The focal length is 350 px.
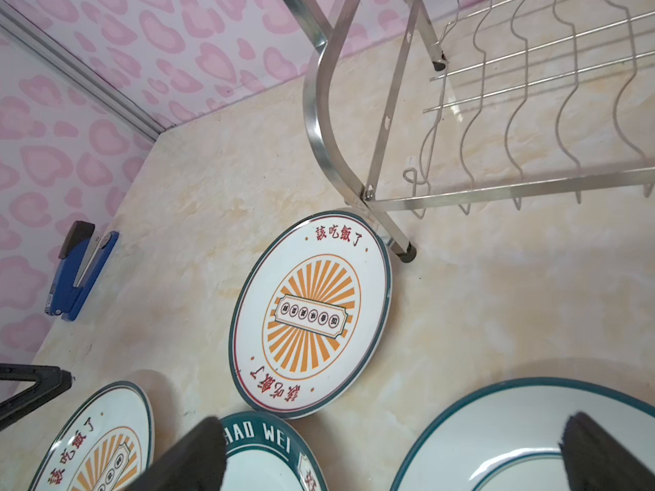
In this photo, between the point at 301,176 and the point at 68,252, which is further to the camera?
the point at 68,252

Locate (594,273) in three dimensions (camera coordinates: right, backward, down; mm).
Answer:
(177, -200, 17)

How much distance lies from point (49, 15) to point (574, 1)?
83.0 cm

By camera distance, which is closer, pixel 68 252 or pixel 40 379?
pixel 40 379

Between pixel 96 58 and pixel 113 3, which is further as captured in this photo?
pixel 96 58

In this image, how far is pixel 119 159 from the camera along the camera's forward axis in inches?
33.41

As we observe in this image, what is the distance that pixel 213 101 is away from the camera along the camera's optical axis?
0.757m

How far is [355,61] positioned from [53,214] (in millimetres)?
642

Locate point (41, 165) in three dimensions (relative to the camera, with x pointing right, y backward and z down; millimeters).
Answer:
(-519, -754, -143)

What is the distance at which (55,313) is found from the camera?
2.060ft

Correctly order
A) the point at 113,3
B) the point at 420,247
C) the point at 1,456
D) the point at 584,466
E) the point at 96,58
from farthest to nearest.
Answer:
the point at 96,58
the point at 113,3
the point at 1,456
the point at 420,247
the point at 584,466

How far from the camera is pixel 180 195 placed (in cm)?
62.9

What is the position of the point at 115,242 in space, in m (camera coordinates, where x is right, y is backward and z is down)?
(-0.364, -0.693, -0.006)

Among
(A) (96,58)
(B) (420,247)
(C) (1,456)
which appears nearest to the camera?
(B) (420,247)

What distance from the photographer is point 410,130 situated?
1.201ft

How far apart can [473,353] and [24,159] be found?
2.765 feet

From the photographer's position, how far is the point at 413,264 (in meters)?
0.288

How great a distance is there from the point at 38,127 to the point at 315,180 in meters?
0.622

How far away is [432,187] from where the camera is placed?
1.026 ft

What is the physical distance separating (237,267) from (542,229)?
0.337 metres

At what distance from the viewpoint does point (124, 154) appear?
2.805ft

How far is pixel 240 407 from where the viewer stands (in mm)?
339

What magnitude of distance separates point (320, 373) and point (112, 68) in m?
0.754
